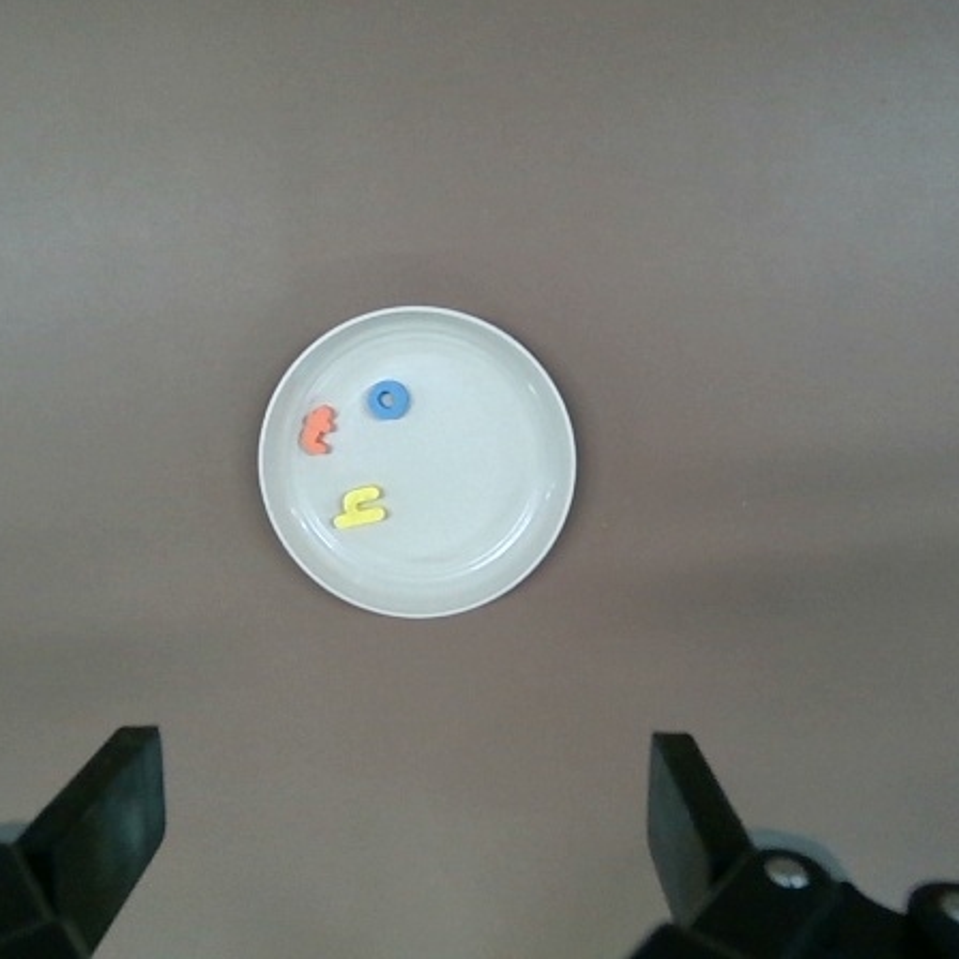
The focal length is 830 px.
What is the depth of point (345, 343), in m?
0.515
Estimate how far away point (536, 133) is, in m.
0.510
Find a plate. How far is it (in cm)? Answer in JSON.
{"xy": [416, 446], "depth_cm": 53.8}
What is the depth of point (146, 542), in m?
0.552
